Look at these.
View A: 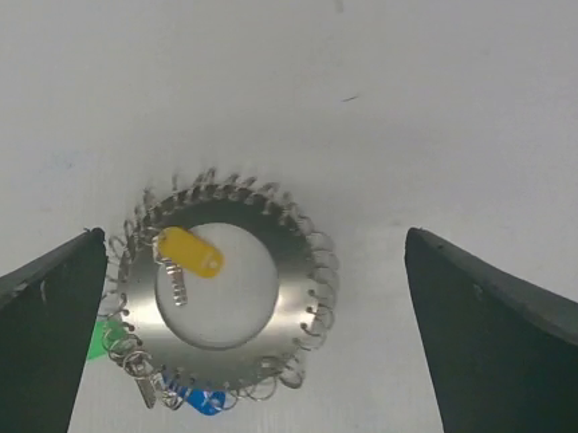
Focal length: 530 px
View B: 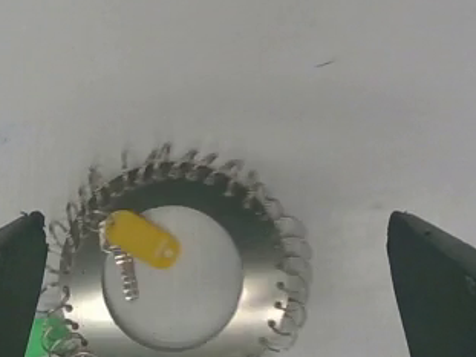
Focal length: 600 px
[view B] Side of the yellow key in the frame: left.
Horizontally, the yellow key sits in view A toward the left.
